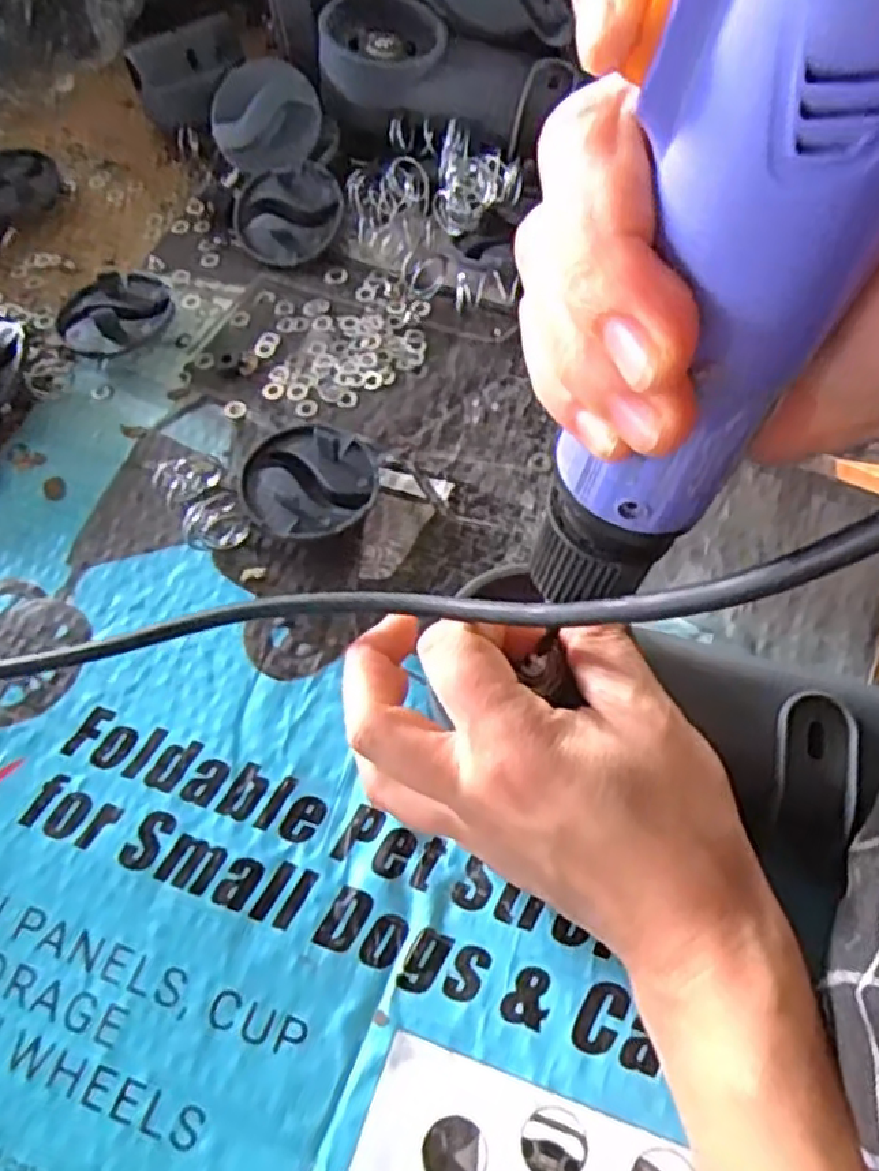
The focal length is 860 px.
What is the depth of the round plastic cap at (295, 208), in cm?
44.9
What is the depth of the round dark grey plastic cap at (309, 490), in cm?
36.5
